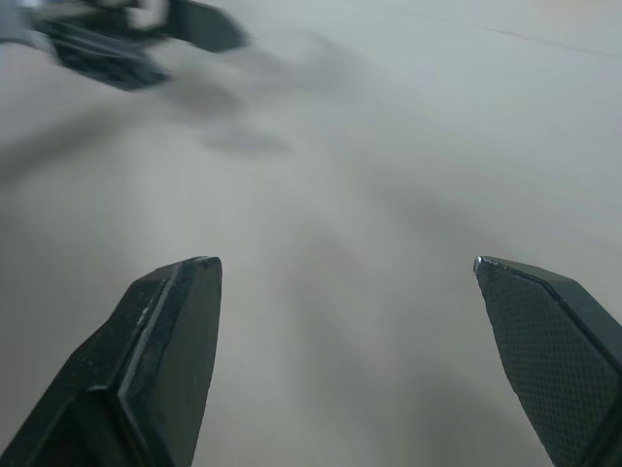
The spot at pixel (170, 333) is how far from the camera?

6 centimetres, roughly.

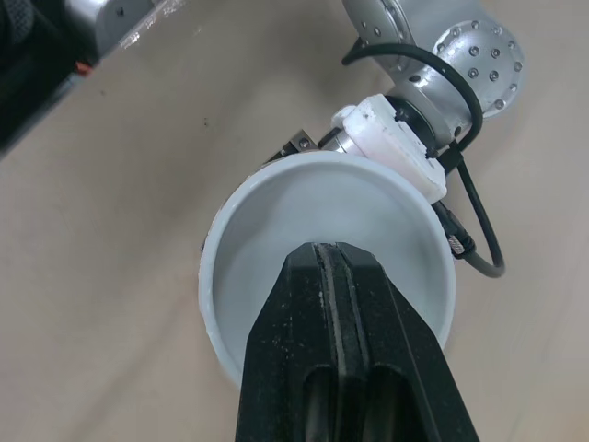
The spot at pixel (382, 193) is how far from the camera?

10 centimetres, roughly.

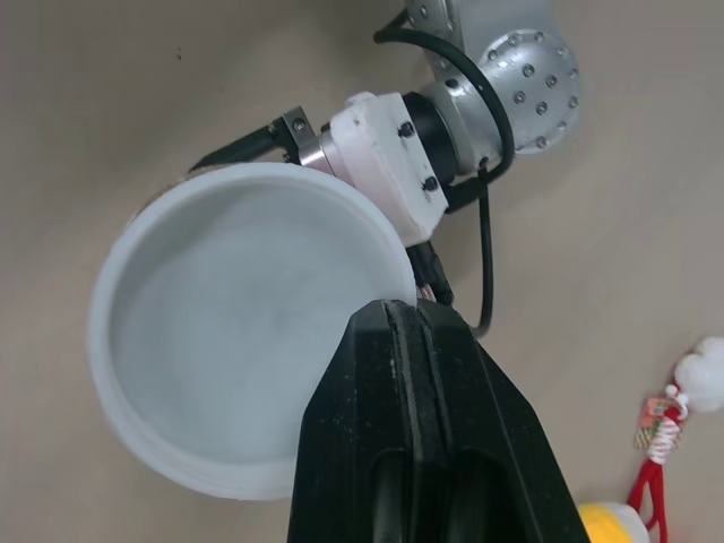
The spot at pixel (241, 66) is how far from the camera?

23 centimetres, roughly.

